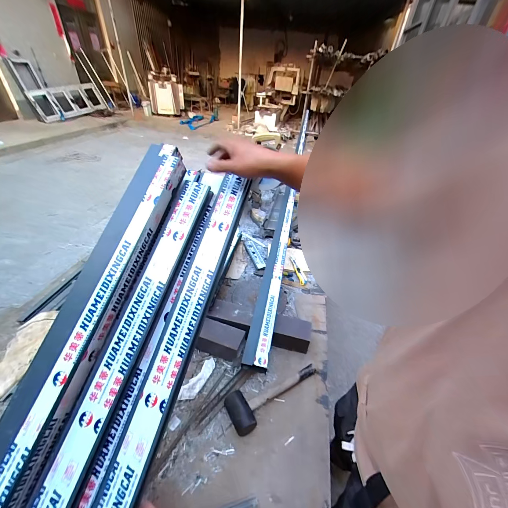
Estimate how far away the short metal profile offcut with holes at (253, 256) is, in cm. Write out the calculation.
Edge pixels: (246, 239), (263, 269)
True size across the line of sight ≈ 18.4 cm
Size in pixels = √((263 − 246)² + (269 − 239)²) = 34 px
Focal length ≈ 240 px
Distance from the camera = focal length × true size / size in pixels = 240 × 18.4 / 34 = 129.9 cm
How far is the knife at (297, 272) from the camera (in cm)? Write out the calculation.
Edge pixels: (291, 256), (304, 285)
True size across the line of sight ≈ 15.9 cm
Size in pixels = √((304 − 291)² + (285 − 256)²) = 32 px
Distance from the camera = focal length × true size / size in pixels = 240 × 15.9 / 32 = 119.2 cm
